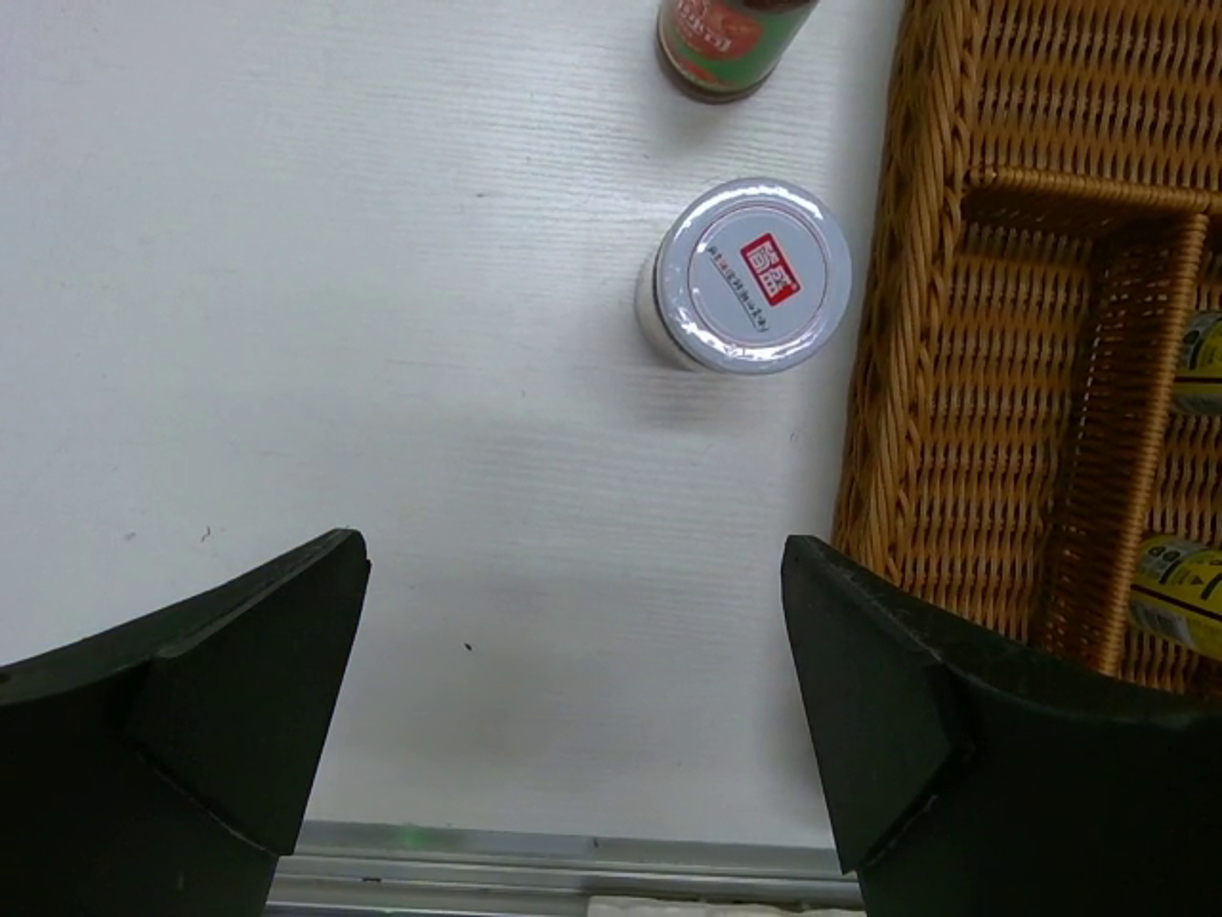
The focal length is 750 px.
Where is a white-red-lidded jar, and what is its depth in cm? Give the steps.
Location: (745, 287)
Edges: (743, 180), (743, 373)
Apparent span = 373 - 180 = 193 px
Actual span ≈ 6.0 cm
Depth = focal length · actual span / apparent span = 750 · 6.0 / 193 = 23.3 cm
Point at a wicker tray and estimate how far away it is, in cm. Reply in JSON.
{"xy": [1051, 230], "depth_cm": 31.5}
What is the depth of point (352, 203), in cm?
31.9
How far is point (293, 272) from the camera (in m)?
0.322
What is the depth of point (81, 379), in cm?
32.6
